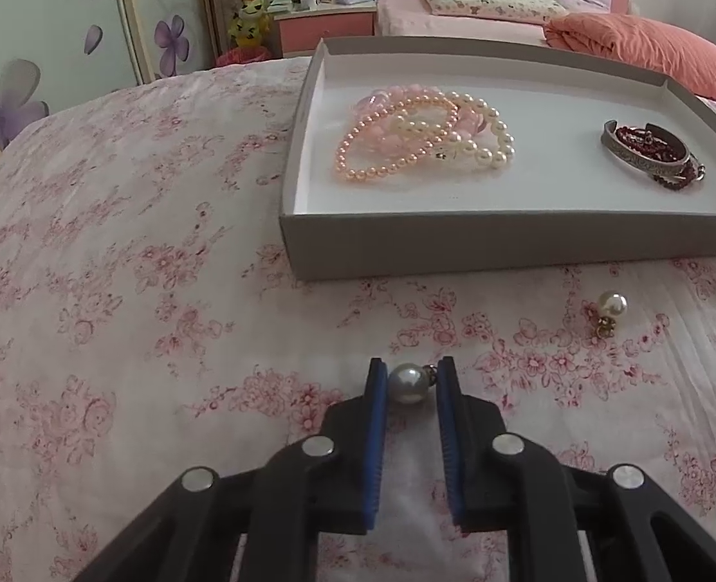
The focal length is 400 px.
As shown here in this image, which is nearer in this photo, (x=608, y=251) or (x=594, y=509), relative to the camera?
(x=594, y=509)

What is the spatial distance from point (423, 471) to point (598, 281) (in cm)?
11.2

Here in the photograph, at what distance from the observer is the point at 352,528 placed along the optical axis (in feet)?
0.208

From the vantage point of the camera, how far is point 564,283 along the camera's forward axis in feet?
0.500

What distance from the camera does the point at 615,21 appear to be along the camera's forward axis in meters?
0.863

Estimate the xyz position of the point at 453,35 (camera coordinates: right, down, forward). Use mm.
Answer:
(321, -934, 1191)

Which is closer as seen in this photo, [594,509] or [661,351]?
[594,509]

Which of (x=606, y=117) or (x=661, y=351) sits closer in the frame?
(x=661, y=351)

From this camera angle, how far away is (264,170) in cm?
20.9

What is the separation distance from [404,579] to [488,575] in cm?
2.5

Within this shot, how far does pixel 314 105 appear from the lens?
0.747 feet

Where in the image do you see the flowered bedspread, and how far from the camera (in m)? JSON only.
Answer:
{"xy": [91, 305], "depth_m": 0.159}

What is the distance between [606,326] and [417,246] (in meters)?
0.083

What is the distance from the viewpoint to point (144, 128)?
0.261 m

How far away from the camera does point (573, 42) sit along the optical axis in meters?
1.040

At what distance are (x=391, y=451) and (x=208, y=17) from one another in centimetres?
228.1

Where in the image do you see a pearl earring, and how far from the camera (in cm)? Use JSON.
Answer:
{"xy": [410, 382], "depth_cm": 12.1}

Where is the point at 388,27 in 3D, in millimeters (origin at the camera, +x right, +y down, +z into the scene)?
(88, -1050, 1329)

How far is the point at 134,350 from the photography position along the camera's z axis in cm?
14.4
